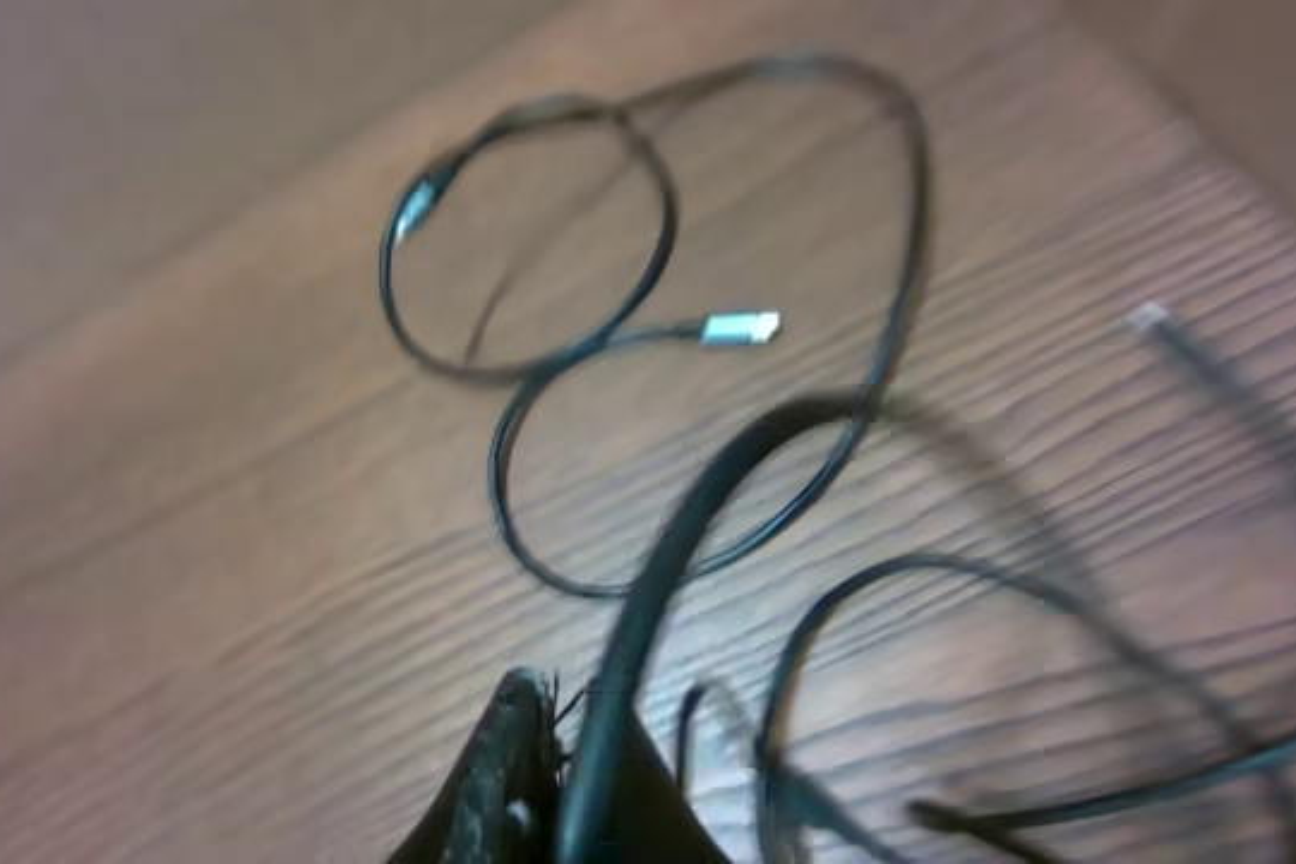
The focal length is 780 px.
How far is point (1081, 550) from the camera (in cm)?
26.2
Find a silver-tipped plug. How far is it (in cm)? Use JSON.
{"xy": [740, 330], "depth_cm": 32.7}
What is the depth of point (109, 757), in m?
0.374
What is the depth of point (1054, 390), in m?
0.280
